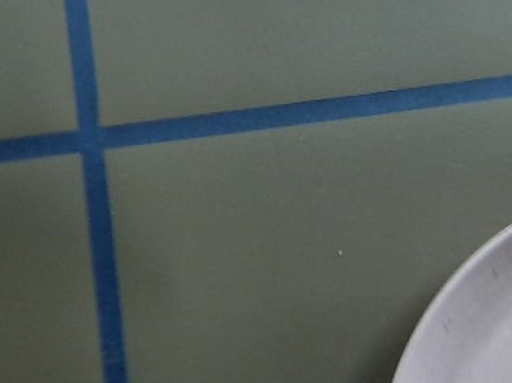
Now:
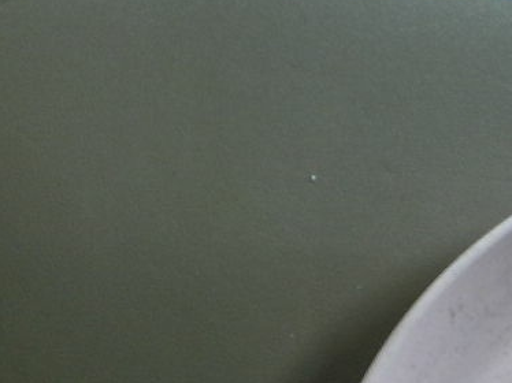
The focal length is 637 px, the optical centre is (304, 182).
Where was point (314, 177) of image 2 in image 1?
[340, 252]
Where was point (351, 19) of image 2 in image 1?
[343, 144]
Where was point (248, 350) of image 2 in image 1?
[320, 372]
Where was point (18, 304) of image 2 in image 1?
[172, 370]
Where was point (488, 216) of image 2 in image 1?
[460, 255]
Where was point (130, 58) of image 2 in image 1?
[209, 201]
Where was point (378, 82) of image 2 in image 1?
[369, 182]
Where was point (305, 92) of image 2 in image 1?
[323, 198]
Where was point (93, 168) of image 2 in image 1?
[200, 276]
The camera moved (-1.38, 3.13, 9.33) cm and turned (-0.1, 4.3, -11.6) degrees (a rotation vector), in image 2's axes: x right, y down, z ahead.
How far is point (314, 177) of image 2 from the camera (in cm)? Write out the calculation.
Same point in image 1: (340, 252)
Lens distortion: small
Corrected for the turn = (340, 252) rotated by (0.1, -4.3, 11.6) degrees = (278, 252)
Parallax in y = 252 - 177 = 75 px
Pixels from centre = 252 - 182 = 70 px
Depth = (focal length · move down - pixels from centre · move ahead) / parallax = (637 · 3.13 - 70 · 9.33) / 75 = (1993.81 - 653.1) / 75 = 1340.71 / 75 = 17.9 cm
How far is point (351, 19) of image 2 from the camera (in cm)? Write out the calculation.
Same point in image 1: (343, 144)
Lens distortion: small
Corrected for the turn = (343, 144) rotated by (0.1, -4.3, 11.6) degrees = (302, 147)
Parallax in y = 147 - 19 = 128 px
Pixels from centre = 147 - 182 = -35 px
Depth = (focal length · move down - pixels from centre · move ahead) / parallax = (637 · 3.13 - (-35) · 9.33) / 128 = (1993.81 - (-326.55)) / 128 = 2320.36 / 128 = 18.1 cm
